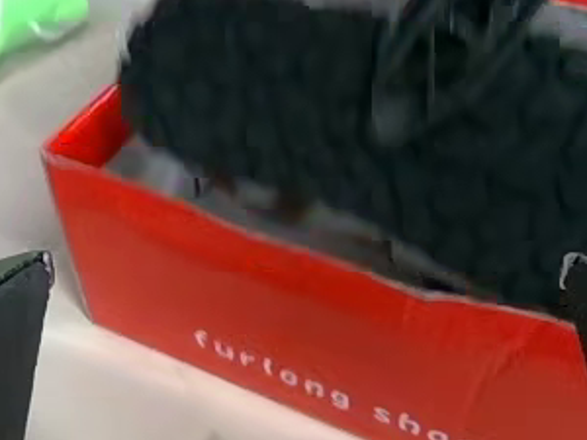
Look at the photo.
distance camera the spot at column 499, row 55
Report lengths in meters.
roughly 0.189m
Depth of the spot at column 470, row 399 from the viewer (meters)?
roughly 0.212m
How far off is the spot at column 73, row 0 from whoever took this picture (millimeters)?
roughly 407mm
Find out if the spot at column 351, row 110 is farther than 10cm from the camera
yes
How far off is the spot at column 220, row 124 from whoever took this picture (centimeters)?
roughly 22.4cm
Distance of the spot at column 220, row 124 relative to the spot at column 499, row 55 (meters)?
roughly 0.080m
